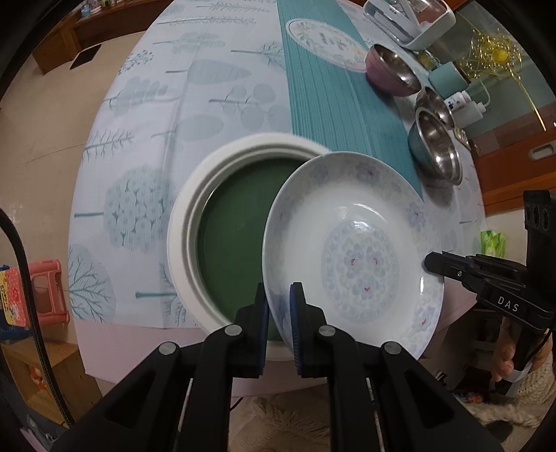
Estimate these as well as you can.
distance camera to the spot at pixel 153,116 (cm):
18.6
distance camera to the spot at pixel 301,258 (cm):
14.1
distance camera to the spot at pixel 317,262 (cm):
14.4
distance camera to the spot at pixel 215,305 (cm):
17.7
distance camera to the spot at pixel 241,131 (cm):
21.4
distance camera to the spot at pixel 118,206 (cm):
16.8
